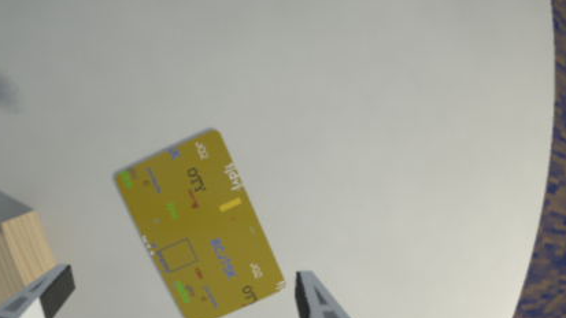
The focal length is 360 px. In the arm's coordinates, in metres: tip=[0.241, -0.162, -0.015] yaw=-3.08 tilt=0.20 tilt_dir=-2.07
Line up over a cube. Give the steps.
Cube: at (3, 261)
Spot straight below the gripper: (185, 242)
Error right in the image ≈ -0.077 m
Error up in the image ≈ 0.000 m
Image right, in the arm's axes = (cos(yaw), sin(yaw)) = (cos(-3.08), sin(-3.08)) = (-0.998, -0.062)
Image up, in the arm's axes = (-sin(yaw), cos(yaw)) = (0.062, -0.998)
Move = error right × image right + error up × image up = -0.077 × (-0.998, -0.062) + 0.000 × (0.062, -0.998) = (0.077, 0.005) m
Target = tip + move = (0.241, -0.162) + (0.077, 0.005) = (0.318, -0.157) m
Length of the move = √(0.077² + 0.005²) = 0.077 m
Lined up to begin with (within 0.02 m)? 0.077 ≥ 0.02, so no
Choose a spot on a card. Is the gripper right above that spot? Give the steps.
Card: at (202, 229)
Spot straight below the gripper: (185, 242)
Error right in the image ≈ 0.008 m
Error up in the image ≈ 0.006 m
Image right, in the arm's axes = (cos(yaw), sin(yaw)) = (cos(-3.08), sin(-3.08)) = (-0.998, -0.062)
Image up, in the arm's axes = (-sin(yaw), cos(yaw)) = (0.062, -0.998)
Move = error right × image right + error up × image up = 0.008 × (-0.998, -0.062) + 0.006 × (0.062, -0.998) = (-0.008, -0.006) m
Target = tip + move = (0.241, -0.162) + (-0.008, -0.006) = (0.233, -0.168) m
Length of the move = √((-0.008)² + (-0.006)²) = 0.010 m
Lined up (within 0.02 m)? 0.010 < 0.02, so yes
